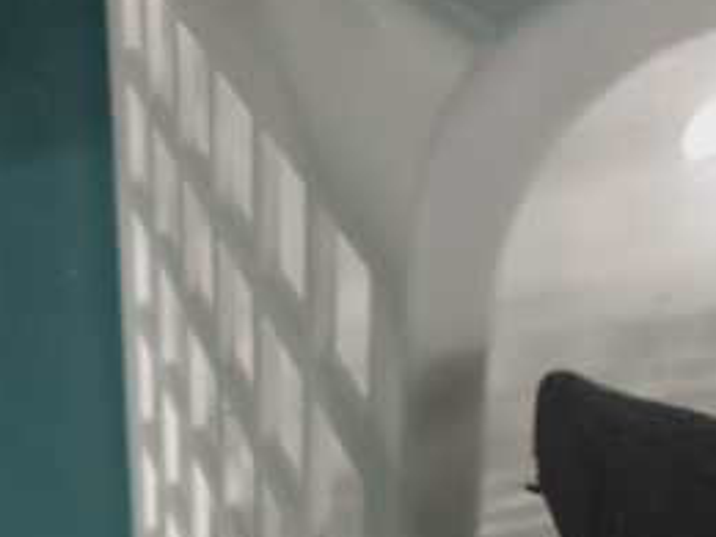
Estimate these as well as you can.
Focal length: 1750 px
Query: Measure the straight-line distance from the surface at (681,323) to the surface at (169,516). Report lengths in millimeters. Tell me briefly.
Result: approx 93 mm
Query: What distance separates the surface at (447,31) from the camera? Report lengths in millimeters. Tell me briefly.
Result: It's roughly 100 mm from the lens.
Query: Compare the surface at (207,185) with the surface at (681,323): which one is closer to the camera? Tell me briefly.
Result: Going with the surface at (207,185).
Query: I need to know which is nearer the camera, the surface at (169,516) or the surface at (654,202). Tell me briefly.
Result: Pretty sure it's the surface at (169,516).
